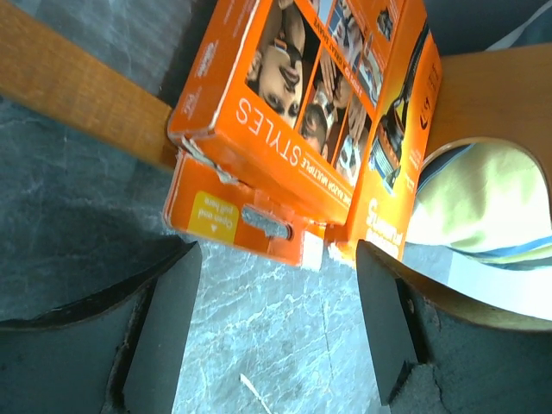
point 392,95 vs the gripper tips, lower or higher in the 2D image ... higher
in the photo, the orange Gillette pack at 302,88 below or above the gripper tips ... above
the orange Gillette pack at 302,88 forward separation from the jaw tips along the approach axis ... 3.5cm
